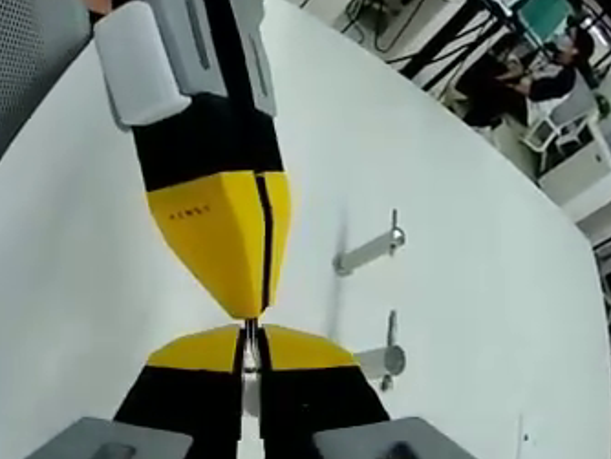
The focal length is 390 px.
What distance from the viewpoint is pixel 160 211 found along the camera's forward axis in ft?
0.324

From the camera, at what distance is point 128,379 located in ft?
0.611

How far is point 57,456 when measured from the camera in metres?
0.046

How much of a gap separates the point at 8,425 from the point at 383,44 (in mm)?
2352

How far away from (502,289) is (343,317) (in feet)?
0.928

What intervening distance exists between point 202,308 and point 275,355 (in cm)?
14.1

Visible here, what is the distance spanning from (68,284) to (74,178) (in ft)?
0.223

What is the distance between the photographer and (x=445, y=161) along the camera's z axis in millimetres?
489

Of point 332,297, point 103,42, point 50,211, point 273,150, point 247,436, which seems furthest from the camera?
point 332,297

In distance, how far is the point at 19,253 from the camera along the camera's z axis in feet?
0.560

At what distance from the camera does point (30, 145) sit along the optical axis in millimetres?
192

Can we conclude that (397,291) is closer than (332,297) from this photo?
No

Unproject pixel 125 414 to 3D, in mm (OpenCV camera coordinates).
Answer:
(-33, 39, 65)

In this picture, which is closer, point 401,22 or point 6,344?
point 6,344

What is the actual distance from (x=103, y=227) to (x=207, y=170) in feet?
0.486

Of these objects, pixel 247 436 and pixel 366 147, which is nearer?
pixel 247 436

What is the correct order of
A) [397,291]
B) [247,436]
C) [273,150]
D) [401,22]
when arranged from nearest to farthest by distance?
[273,150], [247,436], [397,291], [401,22]

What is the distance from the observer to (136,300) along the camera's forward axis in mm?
205

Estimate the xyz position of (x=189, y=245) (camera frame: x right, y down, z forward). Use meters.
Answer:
(-0.031, 0.005, 0.102)

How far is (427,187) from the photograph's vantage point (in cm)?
43.3

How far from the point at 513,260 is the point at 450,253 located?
17.4 cm

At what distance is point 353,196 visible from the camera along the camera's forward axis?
1.146 ft

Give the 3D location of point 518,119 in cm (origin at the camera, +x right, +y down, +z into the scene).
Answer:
(133.9, -58.7, 205.6)
